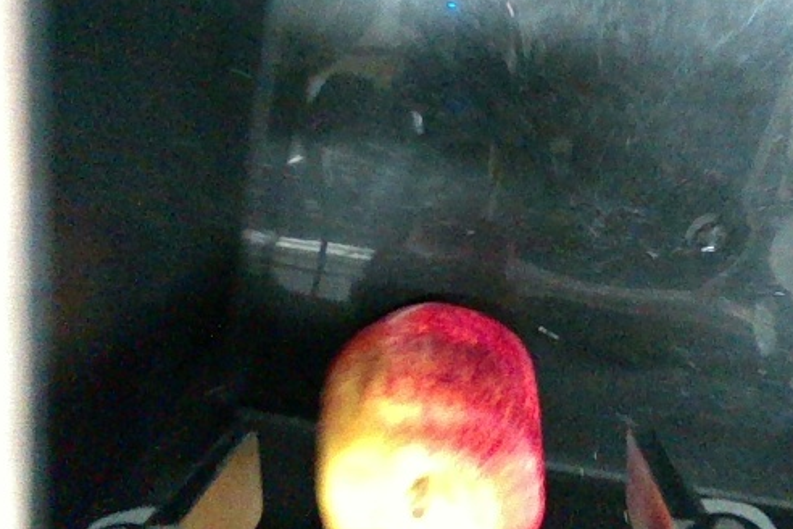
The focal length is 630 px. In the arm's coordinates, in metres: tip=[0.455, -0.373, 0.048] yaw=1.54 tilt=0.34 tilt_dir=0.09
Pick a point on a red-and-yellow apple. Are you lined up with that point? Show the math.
Red-and-yellow apple: pixel (432, 442)
Going straight down, the gripper lands at: (446, 420)
Offset right in the picture ~ -0.004 m
Offset up in the picture ~ -0.004 m
Picture right, in the arm's axes = (cos(yaw), sin(yaw)) = (cos(1.54), sin(1.54)) = (0.031, 1.000)
Picture up, in the arm's axes = (-sin(yaw), cos(yaw)) = (-1.000, 0.031)
Move = offset right * picture right + offset up * picture up = -0.004 * (0.031, 1.000) + (-0.004) * (-1.000, 0.031) = (0.004, -0.004) m
Goal = tip + move = (0.455, -0.373) + (0.004, -0.004) = (0.459, -0.377) m
Length of the move = sqrt(0.004**2 + (-0.004)**2) = 0.006 m
Lined up (within 0.02 m)? 0.006 < 0.02, so yes
